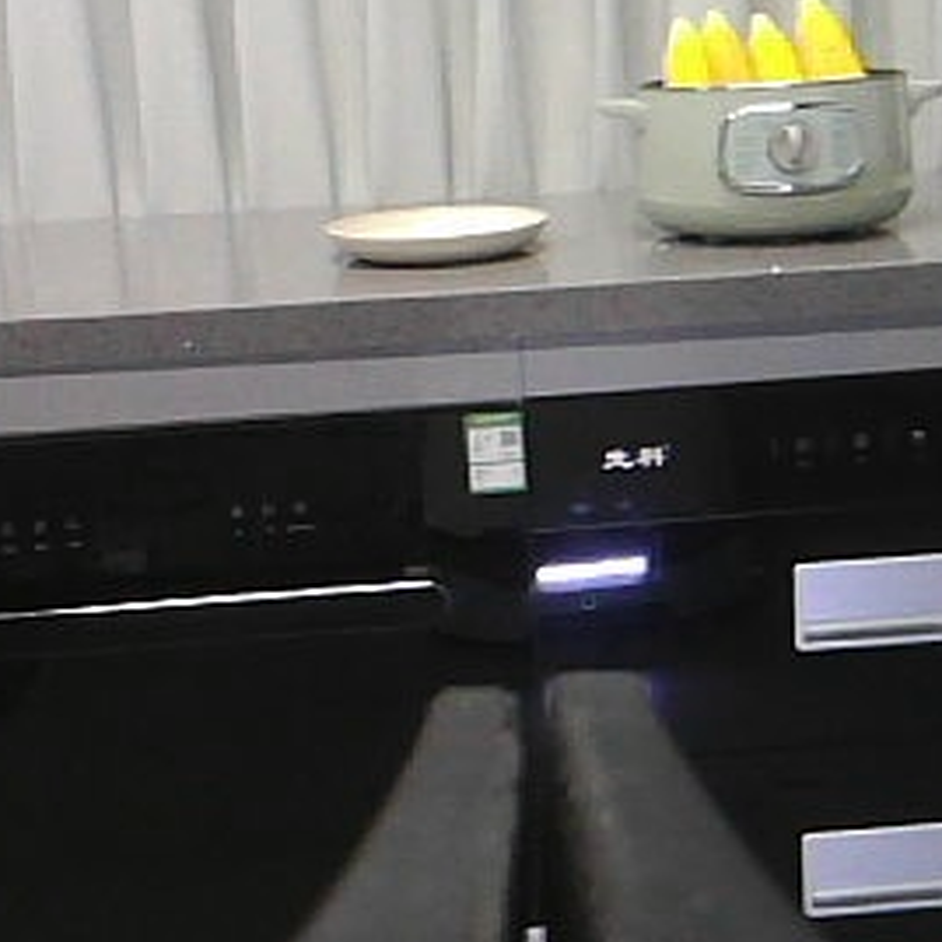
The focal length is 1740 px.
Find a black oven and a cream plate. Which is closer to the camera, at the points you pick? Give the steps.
Black oven: pixel (113, 681), depth: about 135.1 cm
Cream plate: pixel (414, 236), depth: about 156.4 cm
Compare the depths: 135.1 < 156.4
Answer: black oven
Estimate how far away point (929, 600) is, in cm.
140.3
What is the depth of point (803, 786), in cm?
142.9
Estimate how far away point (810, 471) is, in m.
1.37
